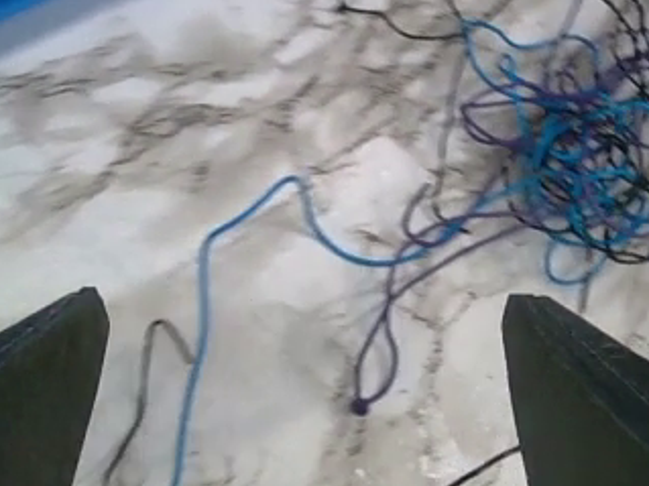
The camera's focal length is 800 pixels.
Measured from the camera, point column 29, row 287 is 24cm away.
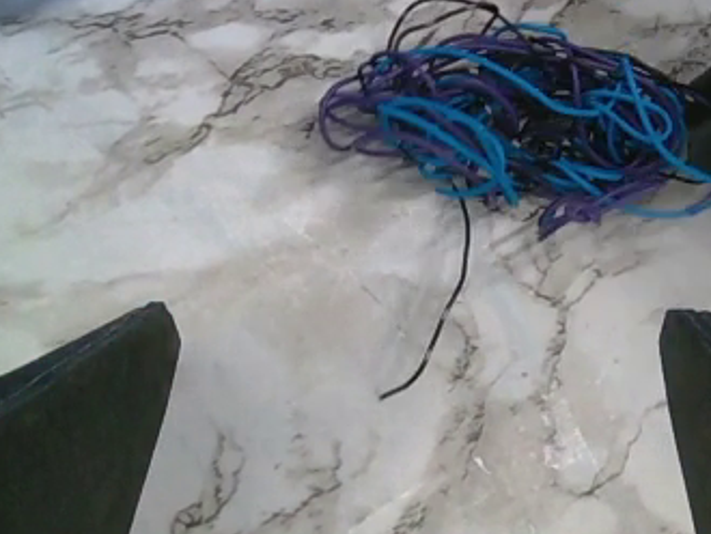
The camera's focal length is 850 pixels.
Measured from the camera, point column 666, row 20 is 31cm away.
